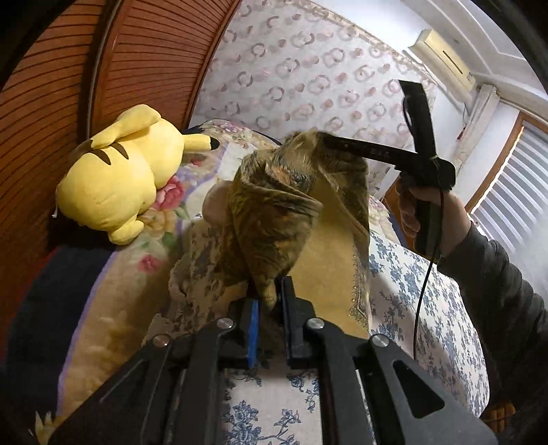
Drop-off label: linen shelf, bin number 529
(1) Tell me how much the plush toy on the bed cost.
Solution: The photo can't show what the plush toy cost, so I can't tell.
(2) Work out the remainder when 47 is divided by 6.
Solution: The remainder is 5, since 6 times 7 is 42.
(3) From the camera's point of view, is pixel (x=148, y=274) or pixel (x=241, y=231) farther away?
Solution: pixel (x=148, y=274)
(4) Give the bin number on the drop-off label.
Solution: The bin number is 529.
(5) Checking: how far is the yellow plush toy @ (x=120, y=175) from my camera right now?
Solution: 0.330m
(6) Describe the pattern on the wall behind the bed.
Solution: The wall is pale with a repeating pattern of raised, ring-like swirls.
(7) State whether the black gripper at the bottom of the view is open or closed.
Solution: It looks closed.
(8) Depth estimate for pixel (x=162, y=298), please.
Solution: 0.356m
